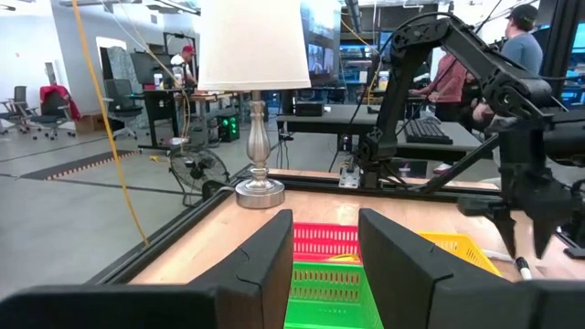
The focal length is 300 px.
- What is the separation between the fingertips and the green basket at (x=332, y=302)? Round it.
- 35 cm
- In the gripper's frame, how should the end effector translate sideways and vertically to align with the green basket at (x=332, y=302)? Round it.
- Right by 4 cm and down by 26 cm
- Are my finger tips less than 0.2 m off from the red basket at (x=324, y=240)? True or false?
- False
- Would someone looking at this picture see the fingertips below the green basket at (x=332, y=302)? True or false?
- False
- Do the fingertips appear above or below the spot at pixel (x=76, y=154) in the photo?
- Below
